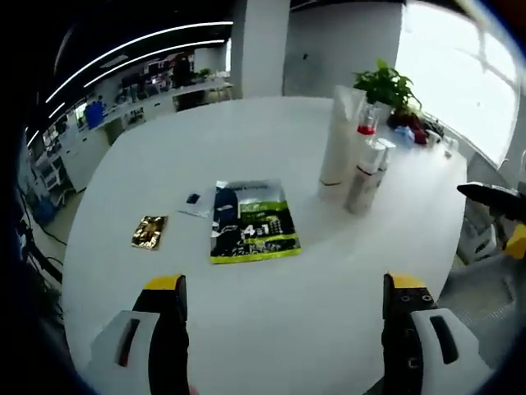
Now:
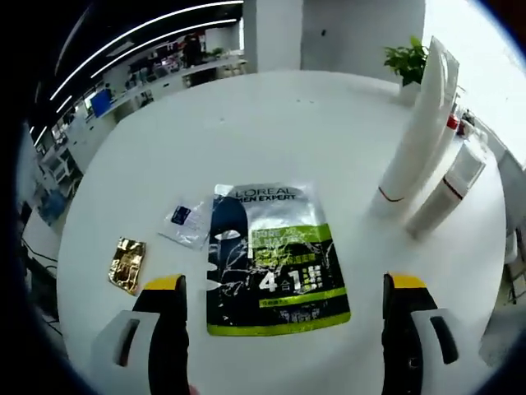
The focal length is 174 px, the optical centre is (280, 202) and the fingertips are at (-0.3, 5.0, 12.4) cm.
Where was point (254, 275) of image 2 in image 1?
[241, 226]
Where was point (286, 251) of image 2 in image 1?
[260, 214]
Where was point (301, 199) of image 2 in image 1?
[271, 188]
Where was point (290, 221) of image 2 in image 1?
[264, 199]
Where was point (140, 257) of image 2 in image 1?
[162, 225]
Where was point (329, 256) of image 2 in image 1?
[286, 216]
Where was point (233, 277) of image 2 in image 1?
[228, 229]
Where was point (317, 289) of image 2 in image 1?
[279, 233]
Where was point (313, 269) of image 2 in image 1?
[276, 223]
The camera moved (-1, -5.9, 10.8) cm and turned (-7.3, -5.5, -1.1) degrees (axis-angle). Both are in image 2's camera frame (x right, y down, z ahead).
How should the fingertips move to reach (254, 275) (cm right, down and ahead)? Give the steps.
Same point in image 1: (241, 226)
Lens distortion: small
Corrected for the turn = (241, 226) rotated by (7.3, 5.5, 1.1) degrees = (258, 203)
Parallax in y = 203 - 275 = -72 px
Pixels from centre = 203 - 202 = 1 px
Depth = (focal length · move down - pixels from centre · move ahead) / parallax = (174 · (-5.9) - 1 · 10.8) / (-72) = (-1026.6 - 10.8) / (-72) = -1037.4 / (-72) = 14.4 cm
Right of the camera ≈ -2.3 cm
Down from the camera ≈ 6.4 cm
Offset = (right, down, depth) - fingertips = (-2.3, 6.4, 14.4) - (-0.3, 5.0, 12.4) = (-2.0, 1.4, 2.0) cm
Would closing now pinch that exact spot? no
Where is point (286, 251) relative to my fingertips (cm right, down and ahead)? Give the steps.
Same point in image 1: (260, 214)
Lens distortion: small
Corrected for the turn = (260, 214) rotated by (7.3, 5.5, 1.1) degrees = (277, 192)
Parallax in y = 192 - 251 = -59 px
Pixels from centre = 192 - 202 = -10 px
Depth = (focal length · move down - pixels from centre · move ahead) / parallax = (174 · (-5.9) - (-10) · 10.8) / (-59) = (-1026.6 - (-108)) / (-59) = -918.6 / (-59) = 15.6 cm
Right of the camera = (x - centre x) · depth / focal length = (286 - 280) · 15.6 / 174 = 0.5 cm
Down from the camera = (y - centre y) · depth / focal length = (251 - 202) · 15.6 / 174 = 4.4 cm
Offset = (right, down, depth) - fingertips = (0.5, 4.4, 15.6) - (-0.3, 5.0, 12.4) = (0.8, -0.6, 3.2) cm
Would closing now pinch that exact spot? no
